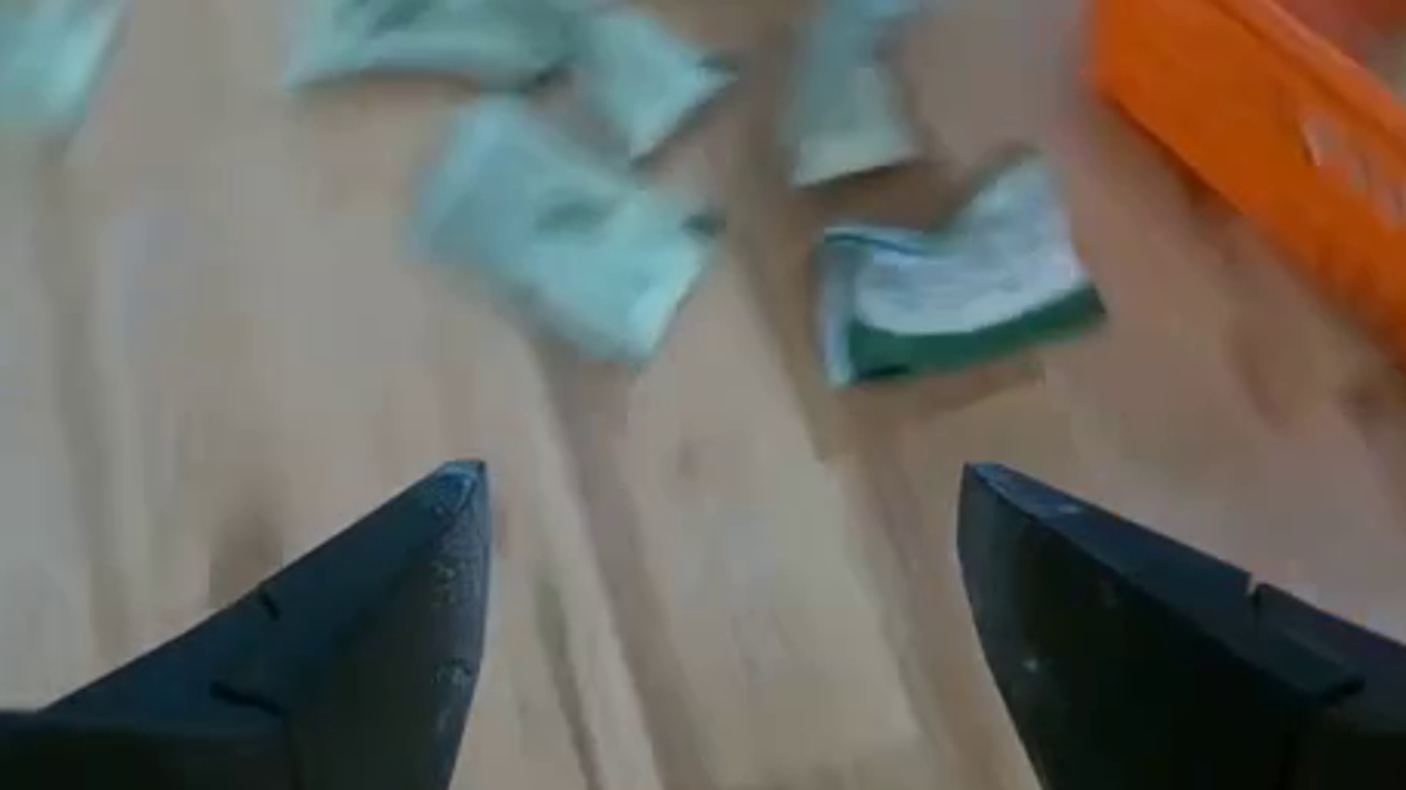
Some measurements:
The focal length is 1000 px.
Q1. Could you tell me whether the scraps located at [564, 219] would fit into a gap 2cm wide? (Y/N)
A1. N.

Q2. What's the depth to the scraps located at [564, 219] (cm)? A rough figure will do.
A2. Depth: 20cm.

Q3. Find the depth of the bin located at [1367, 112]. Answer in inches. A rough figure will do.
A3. Roughly 5in from the viewpoint.

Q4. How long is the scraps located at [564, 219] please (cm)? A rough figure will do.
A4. I'd guess 6cm.

